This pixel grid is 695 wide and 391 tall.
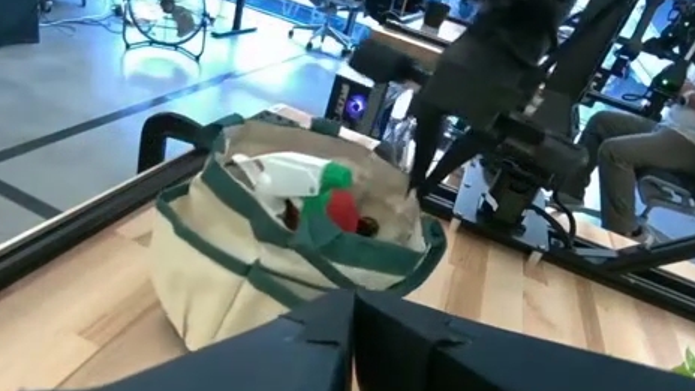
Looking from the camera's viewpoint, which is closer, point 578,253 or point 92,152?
point 578,253

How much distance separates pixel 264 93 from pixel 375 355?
3.666 meters

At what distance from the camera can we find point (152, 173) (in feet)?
1.743

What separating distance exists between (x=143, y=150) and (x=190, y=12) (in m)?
3.680

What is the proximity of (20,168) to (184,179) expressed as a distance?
6.112 ft

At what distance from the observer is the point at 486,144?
0.366 meters

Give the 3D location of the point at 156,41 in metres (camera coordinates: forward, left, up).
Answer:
(3.877, 1.546, 1.242)

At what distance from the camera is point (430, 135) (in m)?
0.371

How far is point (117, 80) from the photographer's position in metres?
3.119

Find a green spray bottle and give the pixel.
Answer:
(333, 177)

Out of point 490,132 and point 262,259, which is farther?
point 490,132

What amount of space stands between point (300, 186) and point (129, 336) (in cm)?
17.3

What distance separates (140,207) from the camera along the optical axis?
0.490 metres

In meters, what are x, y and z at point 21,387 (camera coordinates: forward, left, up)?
(0.286, 0.209, -0.123)

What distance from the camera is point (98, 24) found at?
12.954ft

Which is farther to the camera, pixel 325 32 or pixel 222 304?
pixel 325 32

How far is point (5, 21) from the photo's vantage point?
302.2cm

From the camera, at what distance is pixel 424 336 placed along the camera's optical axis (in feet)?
0.219
